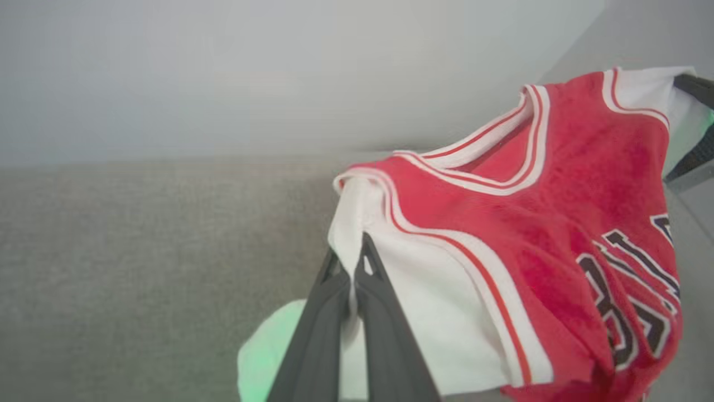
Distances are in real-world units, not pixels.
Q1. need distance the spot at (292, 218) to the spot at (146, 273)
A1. About 0.097 meters.

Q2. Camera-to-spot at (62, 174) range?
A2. About 0.186 meters.

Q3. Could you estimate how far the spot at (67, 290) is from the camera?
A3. About 0.147 meters.

